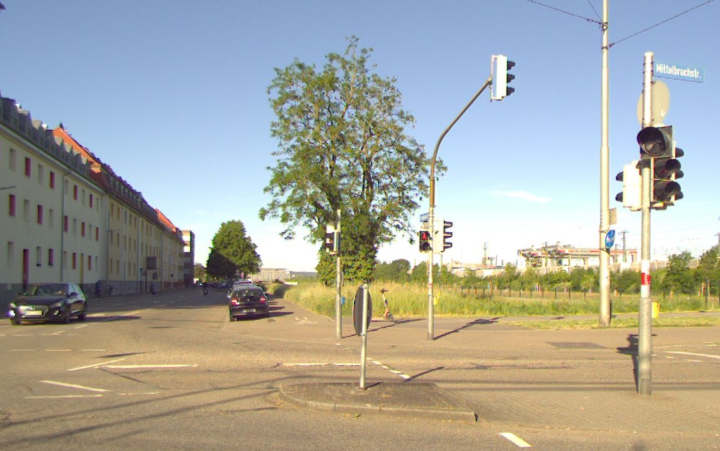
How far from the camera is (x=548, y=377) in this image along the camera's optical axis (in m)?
8.61

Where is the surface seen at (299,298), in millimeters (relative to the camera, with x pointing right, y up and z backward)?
(-3751, -4435, -40224)

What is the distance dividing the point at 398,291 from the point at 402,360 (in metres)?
21.5

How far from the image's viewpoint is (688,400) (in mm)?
7122

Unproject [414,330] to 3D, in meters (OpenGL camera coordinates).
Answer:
(1.60, -2.96, -18.59)

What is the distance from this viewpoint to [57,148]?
186ft

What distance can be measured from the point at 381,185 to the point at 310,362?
3123 cm

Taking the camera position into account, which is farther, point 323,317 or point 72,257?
point 72,257

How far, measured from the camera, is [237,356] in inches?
422

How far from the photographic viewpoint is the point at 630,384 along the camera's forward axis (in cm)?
806

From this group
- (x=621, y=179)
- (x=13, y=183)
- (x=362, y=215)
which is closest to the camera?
(x=621, y=179)

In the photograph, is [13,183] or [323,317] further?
[13,183]

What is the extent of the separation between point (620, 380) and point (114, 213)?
232 feet

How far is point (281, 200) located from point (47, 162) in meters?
19.8

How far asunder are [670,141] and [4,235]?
42.0m

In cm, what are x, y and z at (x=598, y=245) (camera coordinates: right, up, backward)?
(783, -63, -2066)

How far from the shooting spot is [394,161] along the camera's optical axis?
124ft

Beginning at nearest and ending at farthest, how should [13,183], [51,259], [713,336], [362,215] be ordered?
[713,336] → [362,215] → [13,183] → [51,259]

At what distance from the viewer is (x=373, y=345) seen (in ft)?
44.7

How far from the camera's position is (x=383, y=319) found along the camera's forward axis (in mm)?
23655

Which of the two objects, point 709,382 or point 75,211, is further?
point 75,211

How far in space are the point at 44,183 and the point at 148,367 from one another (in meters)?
45.4

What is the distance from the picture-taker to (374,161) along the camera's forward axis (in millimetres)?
43543
